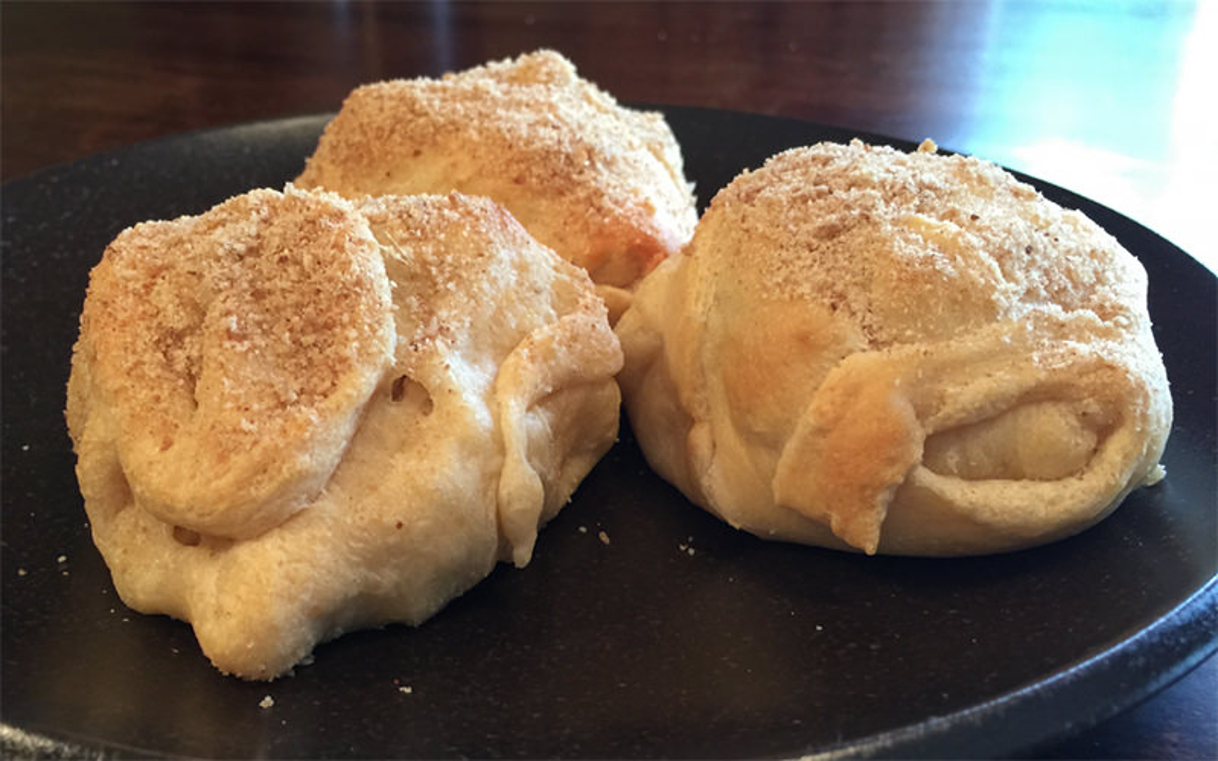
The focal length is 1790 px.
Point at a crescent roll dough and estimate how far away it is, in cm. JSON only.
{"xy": [328, 410], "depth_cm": 24.1}
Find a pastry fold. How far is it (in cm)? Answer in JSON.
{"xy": [895, 356], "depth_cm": 24.8}
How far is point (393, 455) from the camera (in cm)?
24.9
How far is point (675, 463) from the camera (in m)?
0.277
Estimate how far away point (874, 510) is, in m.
0.248
